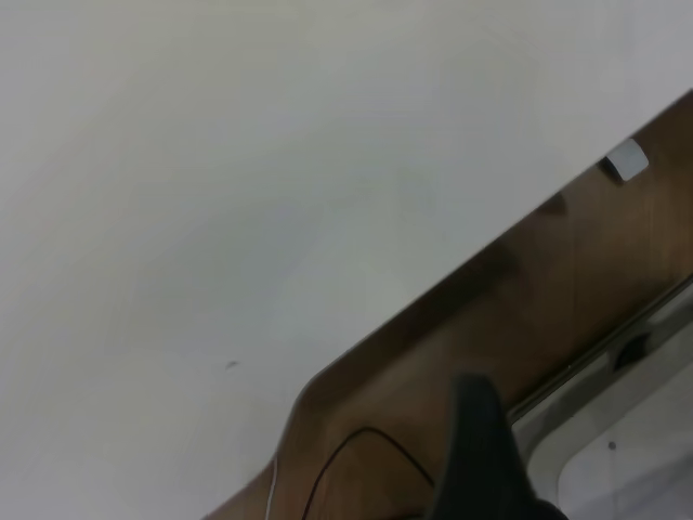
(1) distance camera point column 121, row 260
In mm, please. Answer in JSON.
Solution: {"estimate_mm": 386}
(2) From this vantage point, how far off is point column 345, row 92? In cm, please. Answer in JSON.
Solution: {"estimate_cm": 41.9}
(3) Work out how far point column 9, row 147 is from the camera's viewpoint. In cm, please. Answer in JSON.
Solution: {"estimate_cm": 39.7}
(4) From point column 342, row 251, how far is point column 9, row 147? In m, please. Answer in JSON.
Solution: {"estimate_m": 0.207}
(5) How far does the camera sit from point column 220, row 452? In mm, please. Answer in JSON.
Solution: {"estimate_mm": 361}
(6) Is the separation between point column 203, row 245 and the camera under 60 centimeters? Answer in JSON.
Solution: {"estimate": true}
